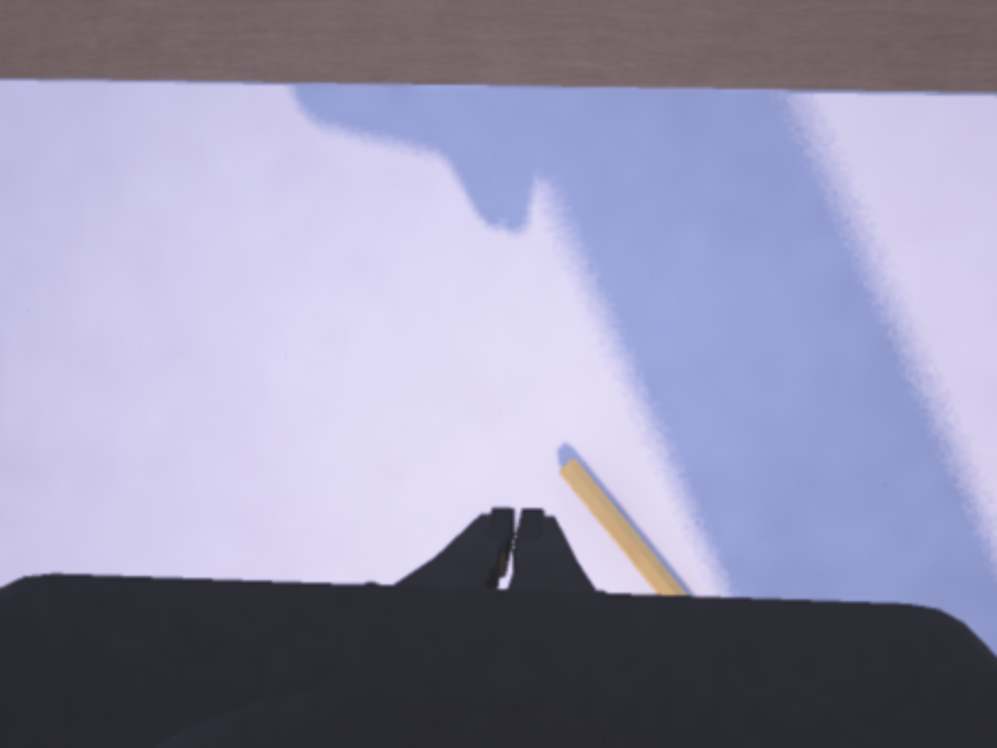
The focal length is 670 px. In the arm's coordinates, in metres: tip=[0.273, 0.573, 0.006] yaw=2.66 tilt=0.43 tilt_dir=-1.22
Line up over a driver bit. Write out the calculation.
Driver bit: pixel (619, 530)
Spot straight below the gripper: (619, 486)
Error right in the picture ≈ 0.003 m
Error up in the picture ≈ -0.016 m
Picture right, in the arm's axes = (cos(yaw), sin(yaw)) = (cos(2.66), sin(2.66)) = (-0.886, 0.463)
Picture up, in the arm's axes = (-sin(yaw), cos(yaw)) = (-0.463, -0.886)
Move = error right * picture right + error up * picture up = 0.003 * (-0.886, 0.463) + (-0.016) * (-0.463, -0.886) = (0.005, 0.016) m
Goal = tip + move = (0.273, 0.573) + (0.005, 0.016) = (0.278, 0.589) m
Length of the move = sqrt(0.005^2 + 0.016^2) = 0.017 m
Lined up already (within 0.02 m)? 0.017 < 0.02, so yes
